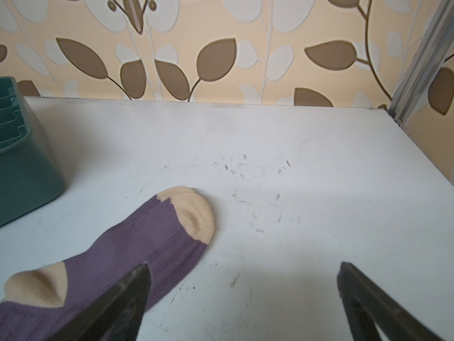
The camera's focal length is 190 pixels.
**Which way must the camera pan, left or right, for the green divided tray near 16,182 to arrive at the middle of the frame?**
Left

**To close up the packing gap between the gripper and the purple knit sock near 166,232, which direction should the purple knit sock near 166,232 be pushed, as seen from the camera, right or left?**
Right

